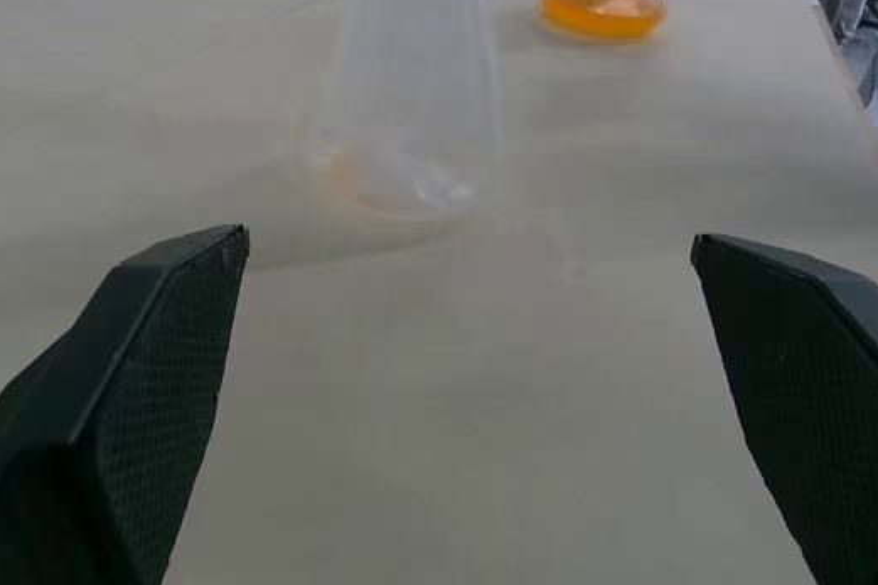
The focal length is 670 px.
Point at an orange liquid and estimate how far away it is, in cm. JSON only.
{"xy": [590, 12], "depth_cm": 45.6}
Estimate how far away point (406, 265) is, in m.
0.243
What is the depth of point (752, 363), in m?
0.086
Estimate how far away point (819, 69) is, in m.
0.505
